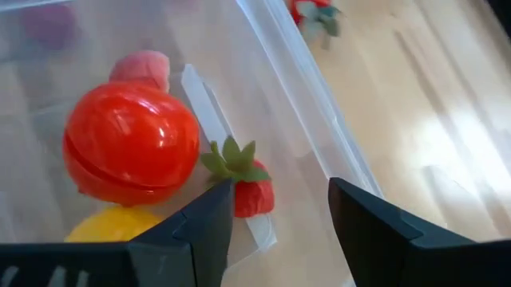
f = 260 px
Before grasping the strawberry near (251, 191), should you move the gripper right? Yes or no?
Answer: no
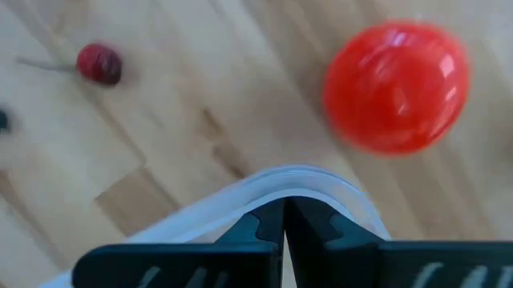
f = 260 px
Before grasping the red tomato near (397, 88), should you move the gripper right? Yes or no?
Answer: yes
